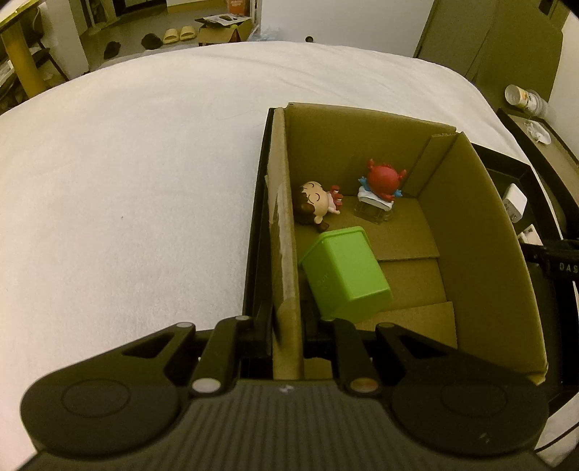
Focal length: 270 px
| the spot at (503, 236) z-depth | 14 centimetres |
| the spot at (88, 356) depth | 17 centimetres |
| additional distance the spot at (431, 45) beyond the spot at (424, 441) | 97 centimetres |
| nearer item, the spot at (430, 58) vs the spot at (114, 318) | The spot at (114, 318) |
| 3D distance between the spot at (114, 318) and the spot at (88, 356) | 5 centimetres |
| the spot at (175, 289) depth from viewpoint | 21 centimetres |
